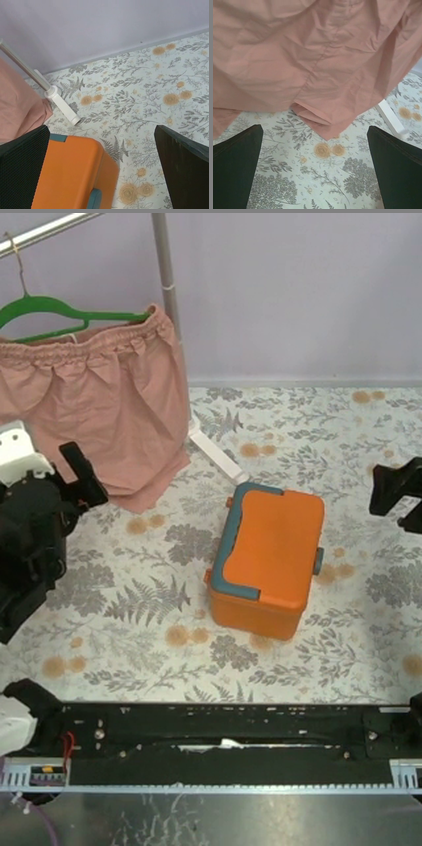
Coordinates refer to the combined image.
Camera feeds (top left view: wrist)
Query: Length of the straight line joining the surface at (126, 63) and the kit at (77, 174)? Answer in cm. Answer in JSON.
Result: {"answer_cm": 43.8}
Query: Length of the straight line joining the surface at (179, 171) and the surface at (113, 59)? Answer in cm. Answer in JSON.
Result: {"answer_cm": 61.5}
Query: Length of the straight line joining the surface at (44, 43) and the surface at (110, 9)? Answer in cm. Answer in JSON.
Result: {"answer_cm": 27.4}
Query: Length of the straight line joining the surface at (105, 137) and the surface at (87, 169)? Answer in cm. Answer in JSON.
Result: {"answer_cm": 20.3}
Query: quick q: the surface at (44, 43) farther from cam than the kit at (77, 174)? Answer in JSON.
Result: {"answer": true}
